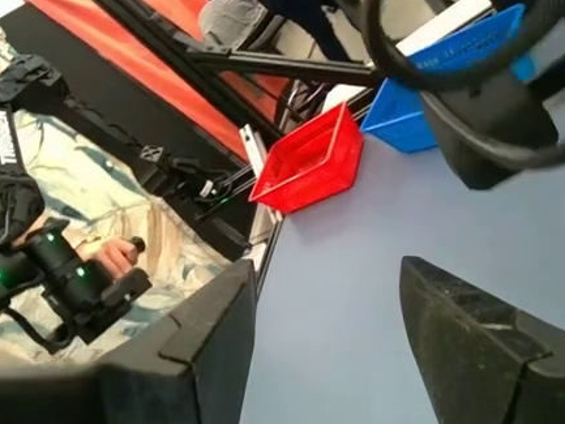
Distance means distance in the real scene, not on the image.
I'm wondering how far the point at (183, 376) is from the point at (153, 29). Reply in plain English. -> Roughly 580 mm in a straight line.
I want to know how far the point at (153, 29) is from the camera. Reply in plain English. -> Roughly 550 mm.
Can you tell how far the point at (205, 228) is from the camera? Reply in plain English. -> Somewhere near 2212 mm.
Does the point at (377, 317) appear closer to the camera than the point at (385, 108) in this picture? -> Yep.
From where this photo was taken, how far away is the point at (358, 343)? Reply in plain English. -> I'd estimate 358 mm.
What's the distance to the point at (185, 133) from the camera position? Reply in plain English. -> Around 2482 mm.
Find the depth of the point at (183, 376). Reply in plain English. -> Roughly 56 mm.
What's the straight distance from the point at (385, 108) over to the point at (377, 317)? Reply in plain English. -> I get 237 mm.
